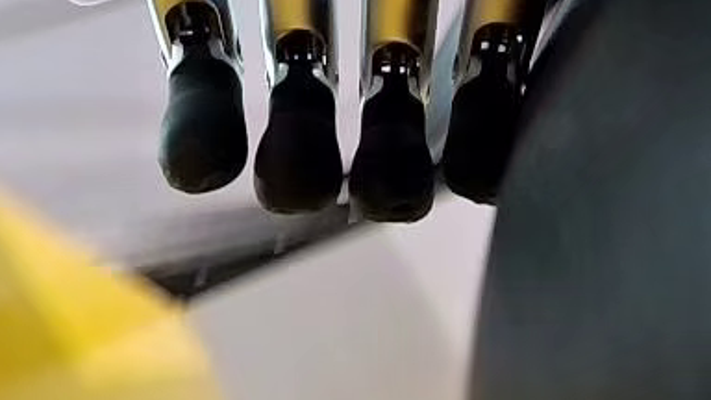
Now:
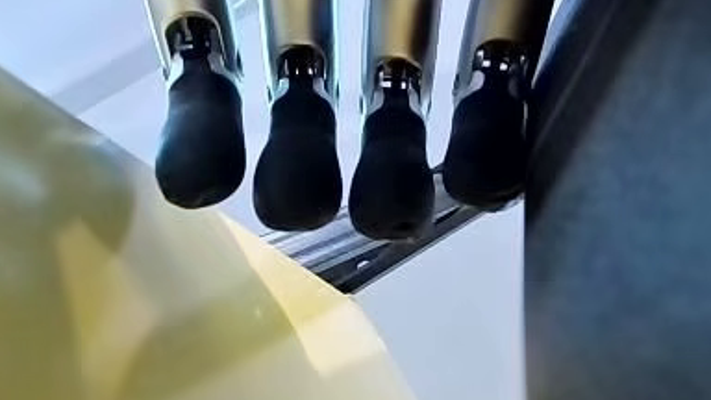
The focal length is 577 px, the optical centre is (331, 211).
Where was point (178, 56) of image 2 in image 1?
on the gripper
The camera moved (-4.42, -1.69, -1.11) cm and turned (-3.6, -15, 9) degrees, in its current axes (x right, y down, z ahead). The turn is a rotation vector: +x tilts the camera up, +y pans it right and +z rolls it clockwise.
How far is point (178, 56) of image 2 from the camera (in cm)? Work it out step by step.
In image 1: it moves with the camera, so can't triangulate
Depth by eye ≈ 10.9 cm
